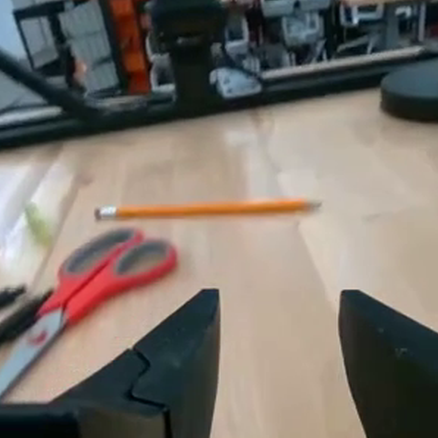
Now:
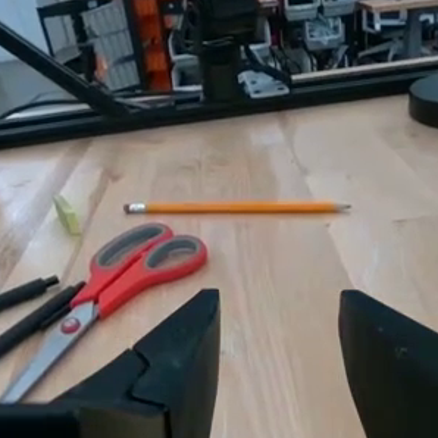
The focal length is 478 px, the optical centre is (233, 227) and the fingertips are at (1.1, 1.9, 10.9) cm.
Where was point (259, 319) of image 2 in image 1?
[230, 321]
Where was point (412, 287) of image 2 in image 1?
[382, 284]
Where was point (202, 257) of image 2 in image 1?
[171, 260]
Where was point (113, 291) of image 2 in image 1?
[82, 298]
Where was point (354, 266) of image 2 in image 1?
[325, 264]
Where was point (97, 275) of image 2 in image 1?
[66, 282]
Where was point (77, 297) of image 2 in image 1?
[45, 305]
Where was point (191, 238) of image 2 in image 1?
[162, 241]
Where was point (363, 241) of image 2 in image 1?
[334, 238]
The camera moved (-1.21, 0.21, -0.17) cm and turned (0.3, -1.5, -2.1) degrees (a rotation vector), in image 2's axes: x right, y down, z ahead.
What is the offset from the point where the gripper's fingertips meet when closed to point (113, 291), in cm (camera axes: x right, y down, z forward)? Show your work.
Same point in image 1: (82, 298)
Lens distortion: small
Corrected for the turn = (82, 298) rotated by (-0.3, 1.5, 2.1) degrees = (93, 295)
Disparity in x = 93 − 113 = -20 px
Pixels from centre = 93 − 233 = -140 px
Depth = (focal length × move right − pixels from centre × move ahead) / disparity = (478 × (-1.21) − (-140) × (-0.17)) / (-20) = (-578.38 − 23.8) / (-20) = -602.18 / (-20) = 30.1 cm
Right of the camera = (x − centre x) × depth / focal length = (113 − 233) × 30.1 / 478 = -7.6 cm
Down from the camera = (y − centre y) × depth / focal length = (291 − 227) × 30.1 / 478 = 4.0 cm
Offset = (right, down, depth) − fingertips = (-7.6, 4.0, 30.1) − (1.1, 1.9, 10.9) = (-8.7, 2.1, 19.2) cm
Is that point where the fingertips would close? no
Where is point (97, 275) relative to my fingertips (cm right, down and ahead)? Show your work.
Same point in image 1: (66, 282)
Lens distortion: small
Corrected for the turn = (66, 282) rotated by (-0.3, 1.5, 2.1) degrees = (78, 278)
Disparity in x = 78 − 97 = -19 px
Pixels from centre = 78 − 233 = -155 px
Depth = (focal length × move right − pixels from centre × move ahead) / disparity = (478 × (-1.21) − (-155) × (-0.17)) / (-19) = (-578.38 − 26.35) / (-19) = -604.73 / (-19) = 31.8 cm
Right of the camera = (x − centre x) × depth / focal length = (97 − 233) × 31.8 / 478 = -9.0 cm
Down from the camera = (y − centre y) × depth / focal length = (275 − 227) × 31.8 / 478 = 3.2 cm
Offset = (right, down, depth) − fingertips = (-9.0, 3.2, 31.8) − (1.1, 1.9, 10.9) = (-10.1, 1.3, 20.9) cm
Is that point where the fingertips would close? no
